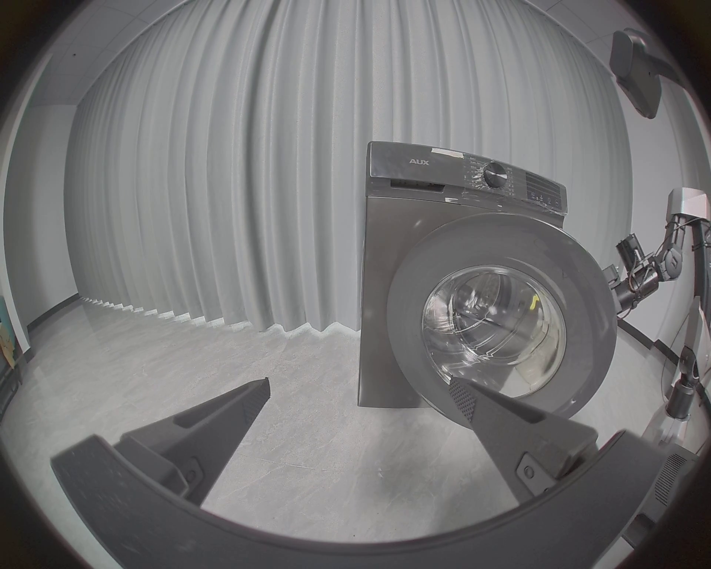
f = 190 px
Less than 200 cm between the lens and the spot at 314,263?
yes
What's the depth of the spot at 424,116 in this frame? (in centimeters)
72.1 cm
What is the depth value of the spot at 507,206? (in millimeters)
371 mm
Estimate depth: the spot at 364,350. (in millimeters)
541 mm
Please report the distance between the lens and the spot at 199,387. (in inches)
25.4 in
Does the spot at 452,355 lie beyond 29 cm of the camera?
yes
